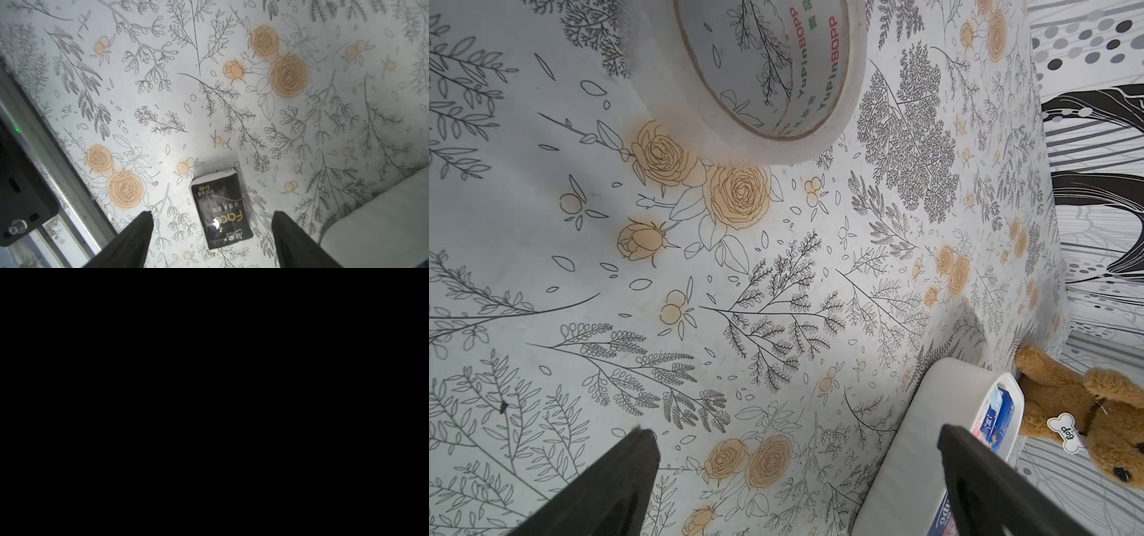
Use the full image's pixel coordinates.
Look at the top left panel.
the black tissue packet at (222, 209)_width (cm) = 4.2
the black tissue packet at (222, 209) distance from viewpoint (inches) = 5.4
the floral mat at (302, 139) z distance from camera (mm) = 156
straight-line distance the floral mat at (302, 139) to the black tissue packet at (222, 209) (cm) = 10.5
